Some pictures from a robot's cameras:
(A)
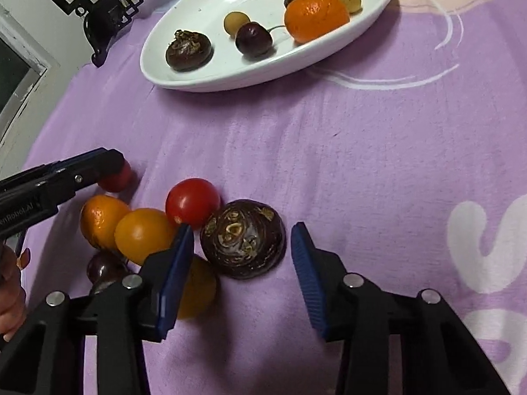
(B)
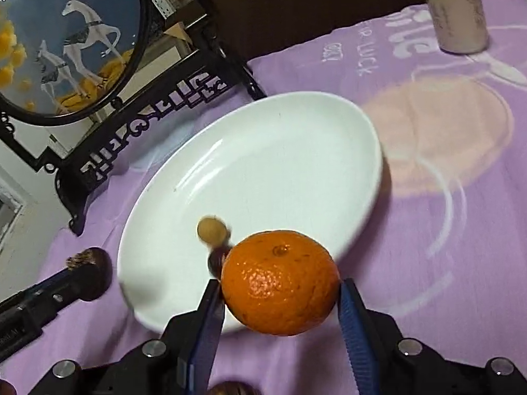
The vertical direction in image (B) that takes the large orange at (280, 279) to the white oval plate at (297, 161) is up.
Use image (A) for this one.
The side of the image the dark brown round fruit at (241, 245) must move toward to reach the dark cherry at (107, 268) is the left.
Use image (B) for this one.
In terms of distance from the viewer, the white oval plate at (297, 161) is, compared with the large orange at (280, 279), farther.
